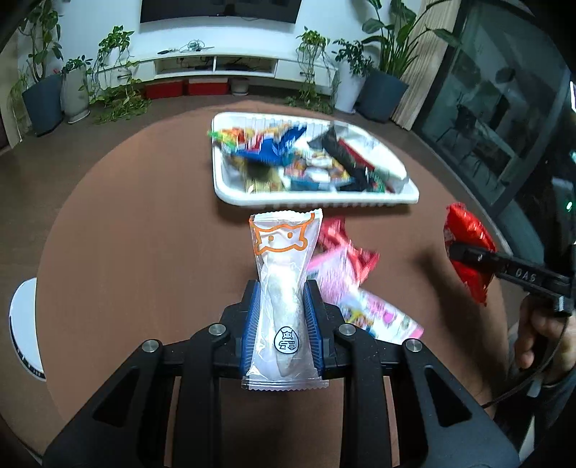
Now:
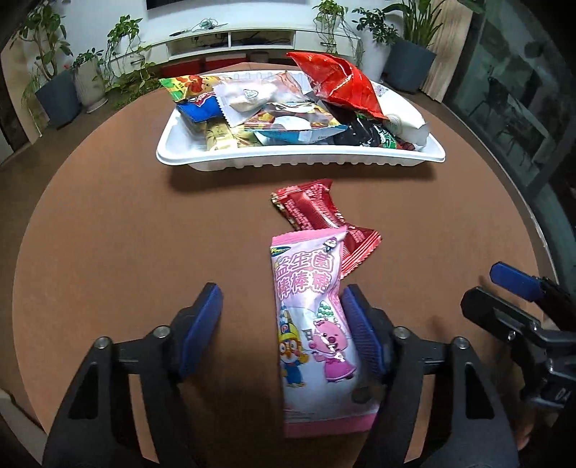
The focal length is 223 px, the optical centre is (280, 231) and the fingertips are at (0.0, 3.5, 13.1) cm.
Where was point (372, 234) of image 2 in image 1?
[374, 255]
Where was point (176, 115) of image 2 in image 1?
[219, 155]
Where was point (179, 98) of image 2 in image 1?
[232, 149]
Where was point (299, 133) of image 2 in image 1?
[321, 182]
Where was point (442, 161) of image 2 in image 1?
[416, 202]
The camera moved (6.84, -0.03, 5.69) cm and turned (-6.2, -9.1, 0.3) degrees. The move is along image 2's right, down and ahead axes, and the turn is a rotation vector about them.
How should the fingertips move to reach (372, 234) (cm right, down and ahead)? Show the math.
In image 1: (374, 255)
Lens distortion: too large to triangulate
Estimated depth ≈ 13.5 cm
Right of the camera ≈ 5.9 cm
Down from the camera ≈ 0.2 cm
From the fingertips = (right, down, depth) - fingertips = (5.9, 0.2, 13.5) - (0.0, 3.5, 13.1) = (5.9, -3.3, 0.4) cm
Is that point where the fingertips would close? no
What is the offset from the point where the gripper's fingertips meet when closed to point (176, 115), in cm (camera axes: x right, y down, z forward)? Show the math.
In image 1: (219, 155)
Lens distortion: too large to triangulate
Estimated depth ≈ 17.6 cm
Right of the camera ≈ -9.9 cm
Down from the camera ≈ -11.1 cm
From the fingertips = (right, down, depth) - fingertips = (-9.9, -11.1, 17.6) - (0.0, 3.5, 13.1) = (-9.9, -14.6, 4.5) cm
Is that point where the fingertips would close? no
